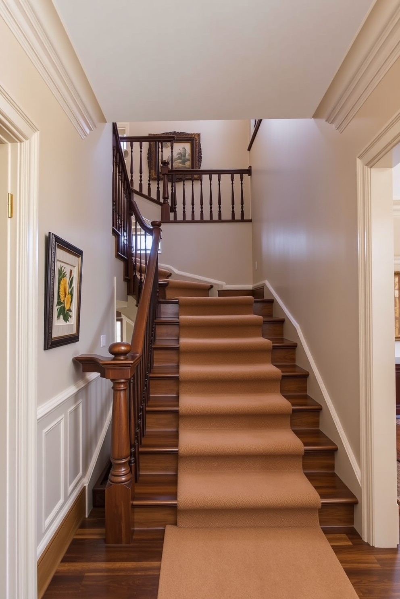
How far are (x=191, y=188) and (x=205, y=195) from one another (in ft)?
1.45

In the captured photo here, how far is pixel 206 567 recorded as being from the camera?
1.73m

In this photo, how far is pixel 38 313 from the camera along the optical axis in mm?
1670

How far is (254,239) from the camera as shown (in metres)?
5.04

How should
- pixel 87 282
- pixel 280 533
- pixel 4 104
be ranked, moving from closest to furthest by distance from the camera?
pixel 4 104 < pixel 280 533 < pixel 87 282

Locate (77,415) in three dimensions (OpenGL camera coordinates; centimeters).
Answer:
(-75, -71, -220)

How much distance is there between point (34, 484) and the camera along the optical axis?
59.7 inches

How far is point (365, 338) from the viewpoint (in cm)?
199

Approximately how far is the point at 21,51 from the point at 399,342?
4.90 m

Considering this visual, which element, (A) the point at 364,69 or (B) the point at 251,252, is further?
(B) the point at 251,252

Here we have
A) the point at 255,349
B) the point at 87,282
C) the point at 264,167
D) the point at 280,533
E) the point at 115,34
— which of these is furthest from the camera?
the point at 264,167

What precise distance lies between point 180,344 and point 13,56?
2.23 meters

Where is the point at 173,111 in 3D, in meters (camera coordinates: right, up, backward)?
(-0.18, 1.23, -2.35)

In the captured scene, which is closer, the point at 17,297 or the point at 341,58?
the point at 17,297

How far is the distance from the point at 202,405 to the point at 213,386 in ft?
0.97

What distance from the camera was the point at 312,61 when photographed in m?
1.87

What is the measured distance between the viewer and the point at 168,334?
3398mm

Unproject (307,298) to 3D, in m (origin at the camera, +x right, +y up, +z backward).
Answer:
(0.88, 0.00, -2.93)

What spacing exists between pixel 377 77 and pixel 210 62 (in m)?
0.84

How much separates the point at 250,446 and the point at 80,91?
7.66 ft

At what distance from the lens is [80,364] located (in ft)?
7.32

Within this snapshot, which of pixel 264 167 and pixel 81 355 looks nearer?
pixel 81 355

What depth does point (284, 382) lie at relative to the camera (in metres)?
2.88
